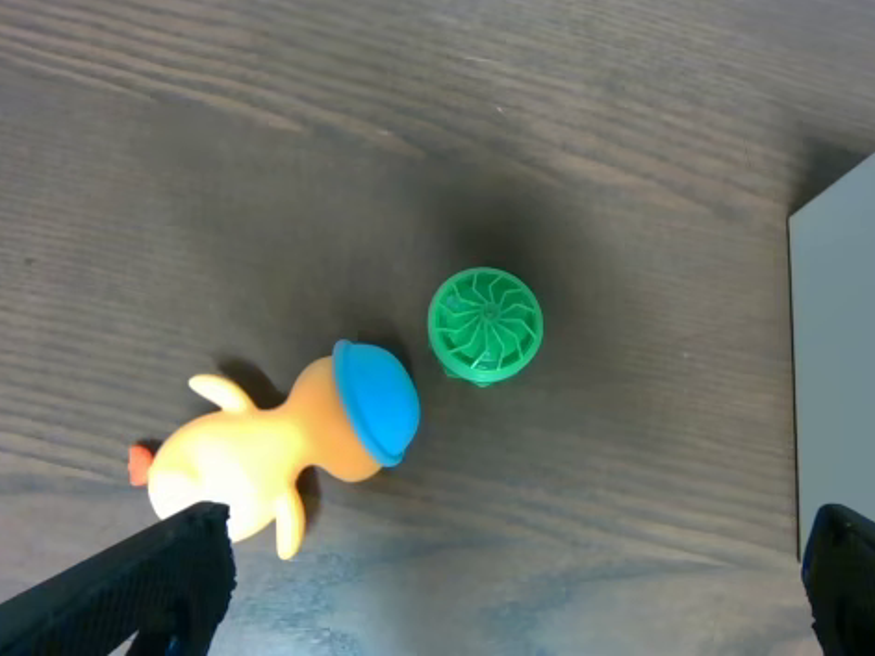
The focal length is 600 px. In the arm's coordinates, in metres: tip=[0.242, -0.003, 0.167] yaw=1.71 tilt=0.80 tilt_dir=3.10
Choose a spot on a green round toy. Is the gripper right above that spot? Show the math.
Green round toy: at (482, 312)
Going straight down, the gripper lands at: (433, 528)
Gap right in the picture ≈ 0.016 m
Gap up in the picture ≈ 0.091 m
Picture right, in the arm's axes = (cos(yaw), sin(yaw)) = (cos(1.71), sin(1.71)) = (-0.139, 0.990)
Picture up, in the arm's axes = (-sin(yaw), cos(yaw)) = (-0.990, -0.139)
Move = gap right * picture right + gap up * picture up = 0.016 * (-0.139, 0.990) + 0.091 * (-0.990, -0.139) = (-0.092, 0.003) m
Target = tip + move = (0.242, -0.003) + (-0.092, 0.003) = (0.150, 0.000) m
Length of the move = sqrt((-0.092)^2 + 0.003^2) = 0.092 m
Lined up (within 0.02 m)? 0.092 >= 0.02, so no
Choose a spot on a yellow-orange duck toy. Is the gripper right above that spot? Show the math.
Yellow-orange duck toy: at (232, 460)
Going straight down, the gripper lands at: (433, 528)
Gap right in the picture ≈ -0.077 m
Gap up in the picture ≈ 0.023 m
Picture right, in the arm's axes = (cos(yaw), sin(yaw)) = (cos(1.71), sin(1.71)) = (-0.139, 0.990)
Picture up, in the arm's axes = (-sin(yaw), cos(yaw)) = (-0.990, -0.139)
Move = gap right * picture right + gap up * picture up = -0.077 * (-0.139, 0.990) + 0.023 * (-0.990, -0.139) = (-0.012, -0.079) m
Target = tip + move = (0.242, -0.003) + (-0.012, -0.079) = (0.230, -0.082) m
Length of the move = sqrt((-0.012)^2 + (-0.079)^2) = 0.080 m
Lined up (within 0.02 m)? 0.080 >= 0.02, so no
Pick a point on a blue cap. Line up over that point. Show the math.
Blue cap: at (380, 399)
Going straight down, the gripper lands at: (433, 528)
Gap right in the picture ≈ -0.026 m
Gap up in the picture ≈ 0.048 m
Picture right, in the arm's axes = (cos(yaw), sin(yaw)) = (cos(1.71), sin(1.71)) = (-0.139, 0.990)
Picture up, in the arm's axes = (-sin(yaw), cos(yaw)) = (-0.990, -0.139)
Move = gap right * picture right + gap up * picture up = -0.026 * (-0.139, 0.990) + 0.048 * (-0.990, -0.139) = (-0.044, -0.032) m
Target = tip + move = (0.242, -0.003) + (-0.044, -0.032) = (0.198, -0.035) m
Length of the move = sqrt((-0.044)^2 + (-0.032)^2) = 0.054 m
Lined up already (within 0.02 m)? 0.054 >= 0.02, so no
